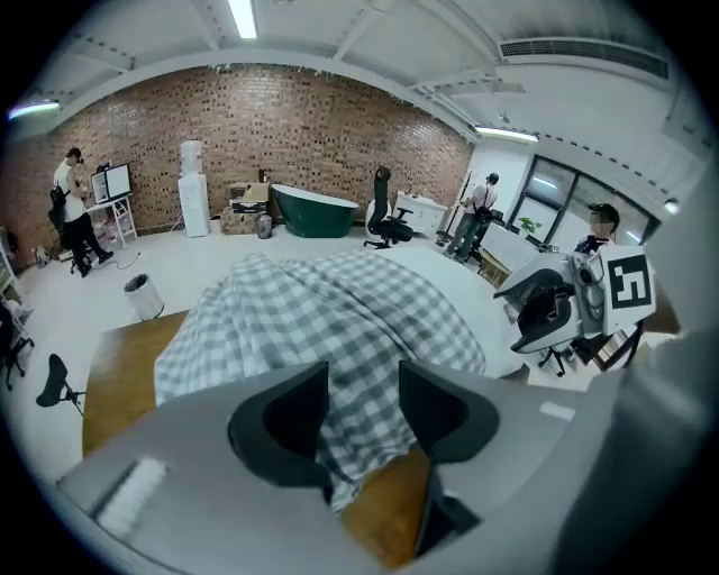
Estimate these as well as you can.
### How far away does point (428, 231) sit from the point where this was shot in cm? Roughly is fine. Tell me briefly.
The depth is 382 cm.

### How far away does point (224, 197) sit from the point where this was shot in cm? Roughly is fine. Tell me briefly.
The depth is 198 cm.

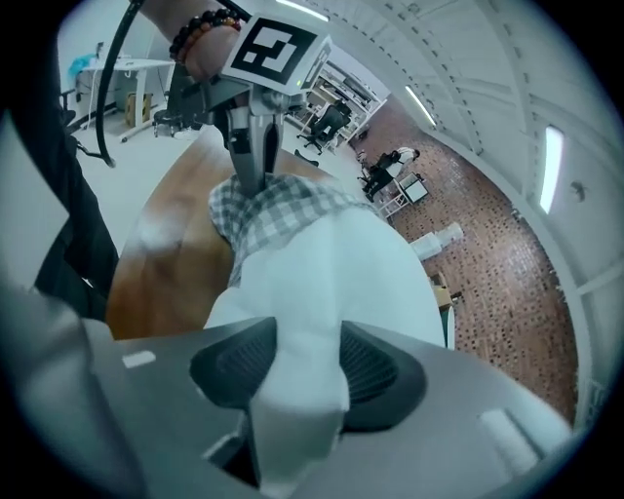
### How far away does point (444, 198) sit from the point where this was shot in cm? Roughly is fine. Tell me briefly.
The depth is 247 cm.

### How far away does point (371, 195) sit from the point where this was shot in cm? Roughly is fine. Tell me briefly.
The depth is 339 cm.

